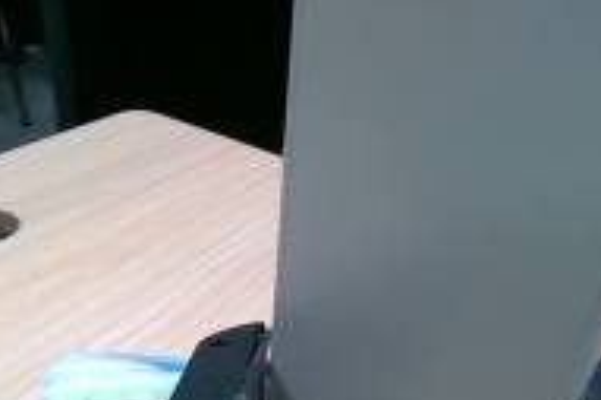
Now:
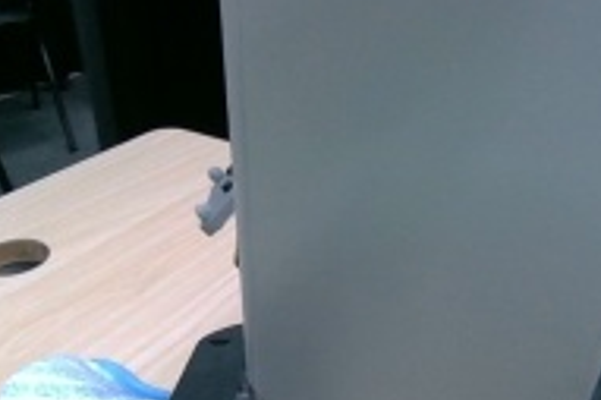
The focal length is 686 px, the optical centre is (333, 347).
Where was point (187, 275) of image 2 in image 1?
[160, 255]
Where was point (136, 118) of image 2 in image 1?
[99, 97]
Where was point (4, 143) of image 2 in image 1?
out of view
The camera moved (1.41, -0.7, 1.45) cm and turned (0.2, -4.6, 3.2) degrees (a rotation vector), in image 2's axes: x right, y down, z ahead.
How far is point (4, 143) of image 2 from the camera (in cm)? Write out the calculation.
Same point in image 1: out of view, so can't triangulate
Estimated depth ≈ 212.6 cm
